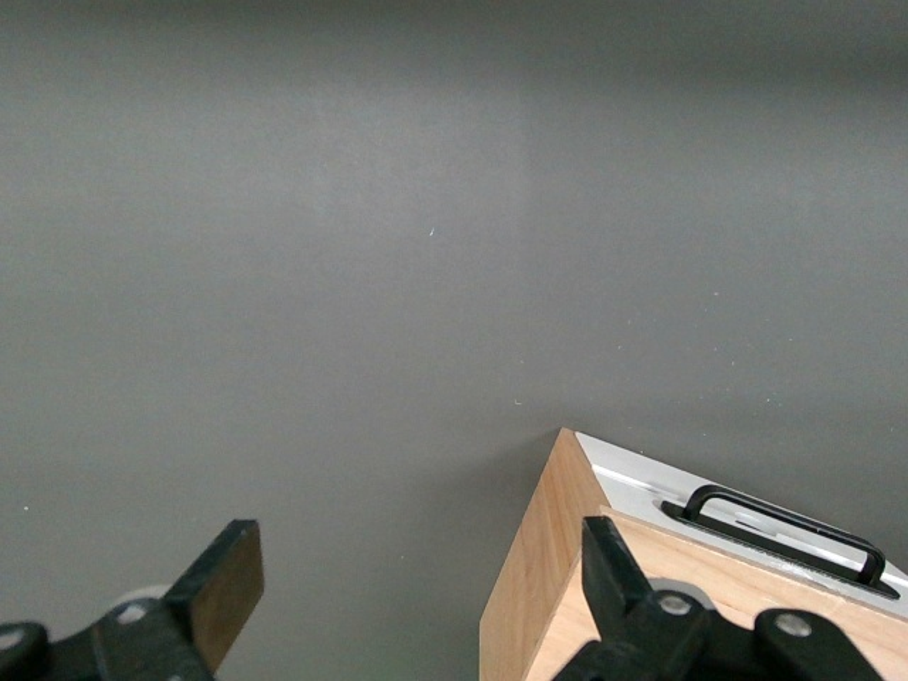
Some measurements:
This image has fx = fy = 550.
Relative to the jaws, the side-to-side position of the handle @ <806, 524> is 29.6 centimeters right.
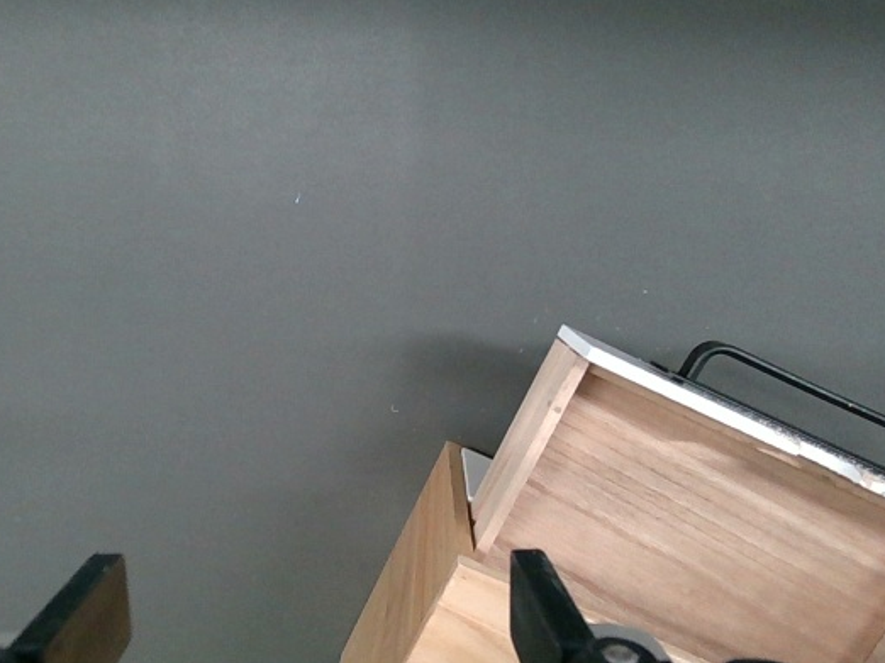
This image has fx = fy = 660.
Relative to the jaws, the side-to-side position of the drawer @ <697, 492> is 24.9 centimeters right.
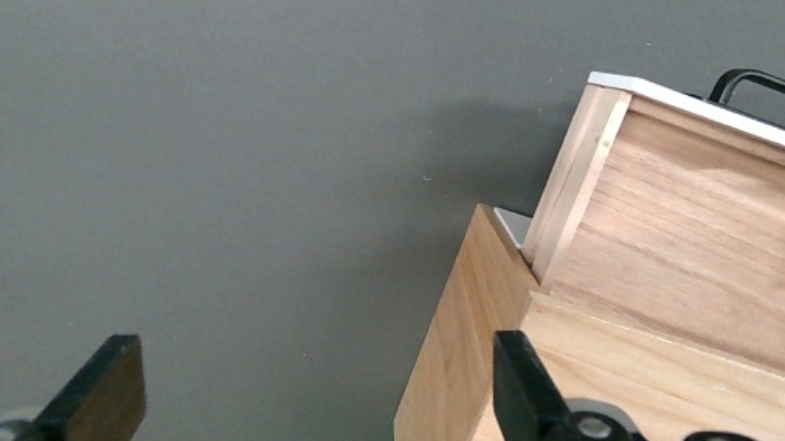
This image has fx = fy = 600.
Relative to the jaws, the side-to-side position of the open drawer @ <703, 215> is 27.5 centimeters right.
